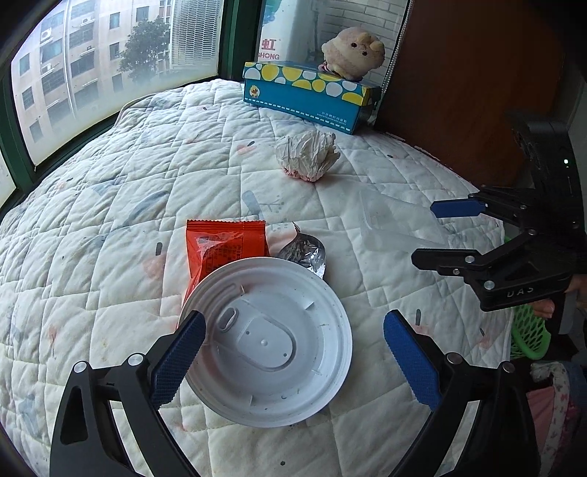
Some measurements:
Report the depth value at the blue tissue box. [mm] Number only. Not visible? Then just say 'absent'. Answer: 301
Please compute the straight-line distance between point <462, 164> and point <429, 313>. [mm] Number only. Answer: 347
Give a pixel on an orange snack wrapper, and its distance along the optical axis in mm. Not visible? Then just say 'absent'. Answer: <219, 246>, 147 mm
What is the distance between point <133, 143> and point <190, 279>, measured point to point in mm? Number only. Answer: 277
